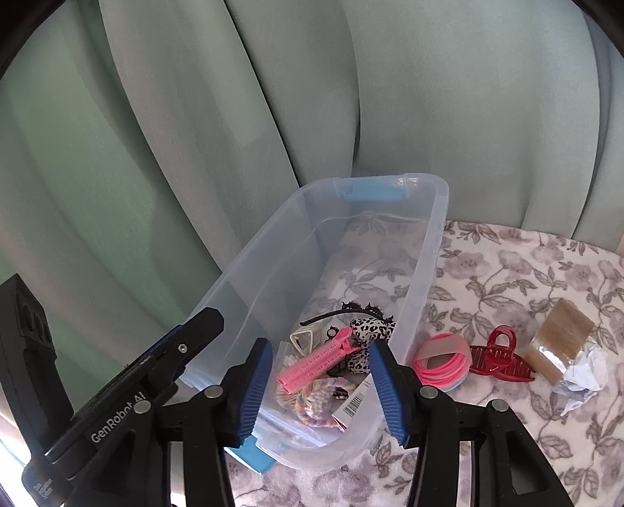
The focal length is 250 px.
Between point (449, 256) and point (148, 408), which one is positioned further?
point (449, 256)

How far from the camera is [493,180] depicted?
0.30 metres

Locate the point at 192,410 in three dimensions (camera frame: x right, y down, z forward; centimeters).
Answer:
(-3.8, 4.8, 6.1)

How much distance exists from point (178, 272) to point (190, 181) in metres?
0.16

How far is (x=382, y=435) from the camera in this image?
0.21 m

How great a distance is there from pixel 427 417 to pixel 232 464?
320 mm

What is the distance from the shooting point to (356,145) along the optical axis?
369 millimetres

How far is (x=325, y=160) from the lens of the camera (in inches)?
14.81

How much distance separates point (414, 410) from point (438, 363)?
0.645 ft

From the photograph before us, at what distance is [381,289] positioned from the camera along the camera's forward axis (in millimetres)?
372

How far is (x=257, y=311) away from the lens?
0.955 ft

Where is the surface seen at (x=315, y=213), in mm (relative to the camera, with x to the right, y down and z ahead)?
(5, -58, 368)

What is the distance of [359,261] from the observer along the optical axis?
43.5cm

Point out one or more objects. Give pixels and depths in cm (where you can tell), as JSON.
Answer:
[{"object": "leopard-print scrunchie", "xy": [370, 330], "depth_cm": 27.3}, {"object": "white box", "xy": [352, 404], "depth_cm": 20.6}, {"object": "clear container", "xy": [428, 251]}, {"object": "pink roller clip", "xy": [313, 359], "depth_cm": 26.0}, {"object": "dark headband", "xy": [334, 313], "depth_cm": 35.1}]

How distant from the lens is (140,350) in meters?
0.23

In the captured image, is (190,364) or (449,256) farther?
(449,256)

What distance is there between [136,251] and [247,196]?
0.588 ft

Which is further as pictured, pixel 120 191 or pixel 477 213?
pixel 477 213
